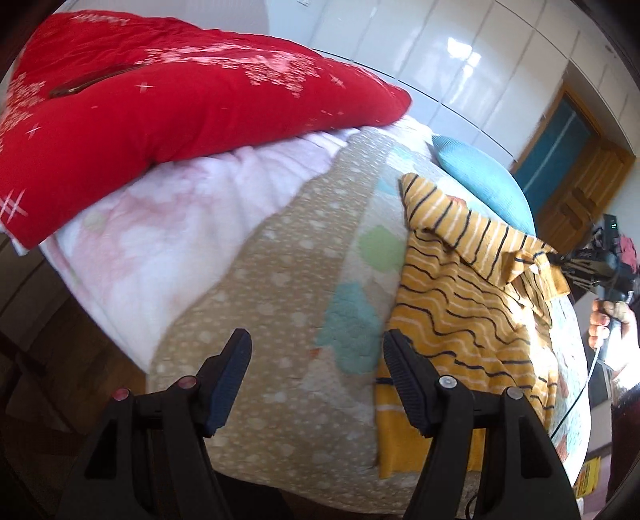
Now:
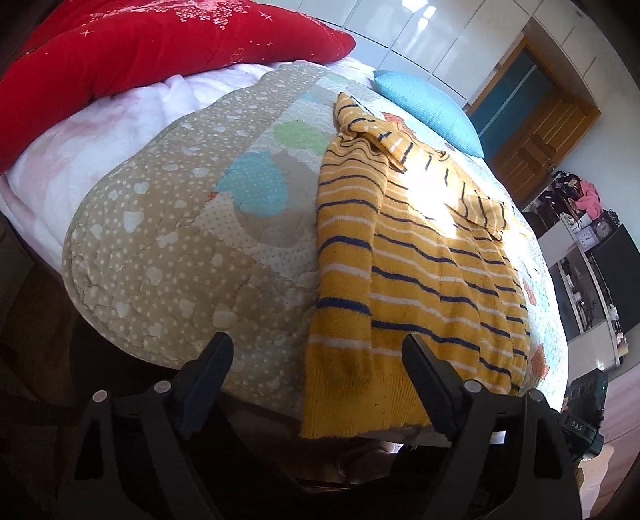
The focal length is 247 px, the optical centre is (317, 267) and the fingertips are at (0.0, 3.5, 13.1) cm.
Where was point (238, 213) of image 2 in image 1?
[340, 372]
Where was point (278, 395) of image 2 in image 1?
[349, 501]
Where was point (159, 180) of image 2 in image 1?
[257, 328]
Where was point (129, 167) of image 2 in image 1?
[218, 301]
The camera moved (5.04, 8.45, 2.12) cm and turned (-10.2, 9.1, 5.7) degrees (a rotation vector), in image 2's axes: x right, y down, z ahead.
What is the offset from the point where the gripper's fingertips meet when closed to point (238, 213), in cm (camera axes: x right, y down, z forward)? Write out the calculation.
Same point in image 1: (340, 372)
Lens distortion: too large to triangulate
Estimated depth ≈ 16.4 cm
Right of the camera ≈ -5.5 cm
Down from the camera ≈ -3.8 cm
Offset = (right, down, depth) - fingertips = (-5.5, -3.8, 16.4) - (0.0, 3.5, 13.1) = (-5.5, -7.3, 3.3) cm
Between the fingers? no
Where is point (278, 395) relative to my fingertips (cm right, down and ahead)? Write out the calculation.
Same point in image 1: (349, 501)
Lens distortion: too large to triangulate
Estimated depth ≈ 16.0 cm
Right of the camera ≈ -2.8 cm
Down from the camera ≈ 9.3 cm
Offset = (right, down, depth) - fingertips = (-2.8, 9.3, 16.0) - (0.0, 3.5, 13.1) = (-2.8, 5.8, 2.9) cm
Between the fingers? no
